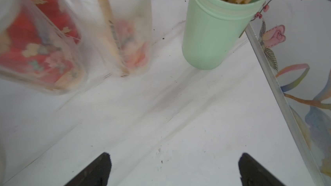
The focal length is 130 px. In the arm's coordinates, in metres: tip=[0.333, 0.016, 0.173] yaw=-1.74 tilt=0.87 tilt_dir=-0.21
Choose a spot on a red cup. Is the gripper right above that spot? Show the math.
Red cup: at (31, 41)
Spot straight below the gripper: (170, 153)
Offset right in the image ≈ -0.178 m
Offset up in the image ≈ 0.119 m
Image right, in the arm's axes = (cos(yaw), sin(yaw)) = (cos(-1.74), sin(-1.74)) = (-0.168, -0.986)
Image up, in the arm's axes = (-sin(yaw), cos(yaw)) = (0.986, -0.168)
Move = offset right · image right + offset up · image up = -0.178 · (-0.168, -0.986) + 0.119 · (0.986, -0.168) = (0.147, 0.156) m
New position = tip + move = (0.333, 0.016) + (0.147, 0.156) = (0.480, 0.172) m
Length of the move = √(0.147² + 0.156²) = 0.214 m
Lined up (within 0.02 m)? 0.214 ≥ 0.02, so no
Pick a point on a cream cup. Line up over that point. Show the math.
Cream cup: at (130, 41)
Spot straight below the gripper: (170, 153)
Offset right in the image ≈ -0.059 m
Offset up in the image ≈ 0.133 m
Image right, in the arm's axes = (cos(yaw), sin(yaw)) = (cos(-1.74), sin(-1.74)) = (-0.168, -0.986)
Image up, in the arm's axes = (-sin(yaw), cos(yaw)) = (0.986, -0.168)
Move = offset right · image right + offset up · image up = -0.059 · (-0.168, -0.986) + 0.133 · (0.986, -0.168) = (0.141, 0.036) m
New position = tip + move = (0.333, 0.016) + (0.141, 0.036) = (0.474, 0.052) m
Length of the move = √(0.141² + 0.036²) = 0.146 m
Already lined up (within 0.02 m)? 0.146 ≥ 0.02, so no
